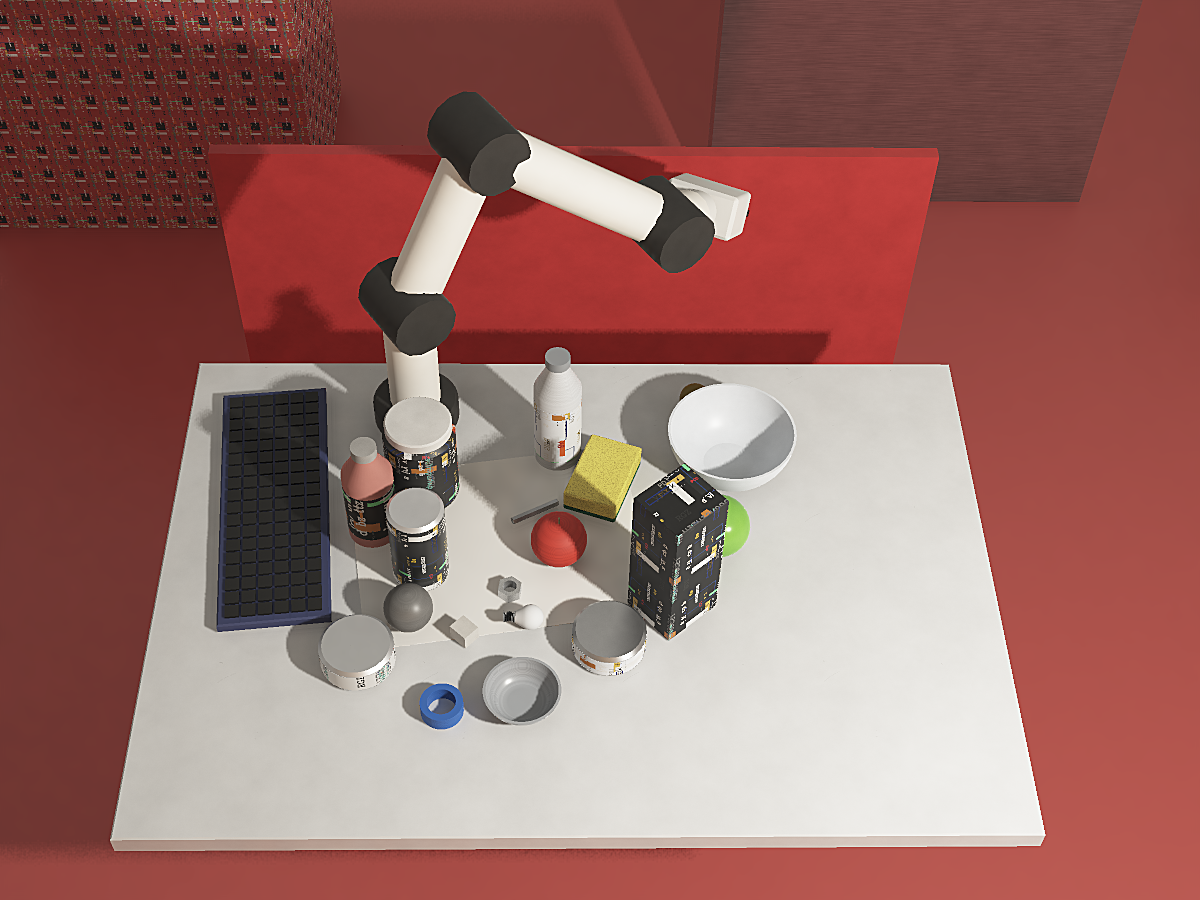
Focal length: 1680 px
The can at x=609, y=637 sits 1.89 meters from the camera.
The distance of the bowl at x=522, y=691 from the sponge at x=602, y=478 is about 0.30 meters.
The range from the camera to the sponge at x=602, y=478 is 2.04 meters.
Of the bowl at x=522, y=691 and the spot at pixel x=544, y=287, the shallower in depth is the bowl at x=522, y=691.
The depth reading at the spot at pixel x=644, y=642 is 1.89 meters.
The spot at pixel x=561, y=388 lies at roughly 1.99 meters from the camera.
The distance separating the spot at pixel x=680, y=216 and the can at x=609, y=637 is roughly 0.50 meters.
